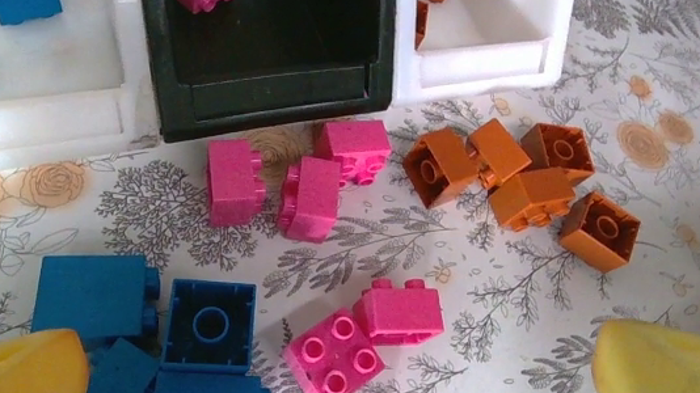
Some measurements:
vertically in the picture, does the pink brick at <330, 359> go down or up to reach the black container at <299, 49>?
up

Considering the gripper fingers open to 7 centimetres, is the pink brick at <330, 359> too wide to fit between them?
No

The black container at <299, 49> doesn't move, so does the pink brick at <330, 359> have to travel farther from the camera or closer to the camera to get to it?
farther

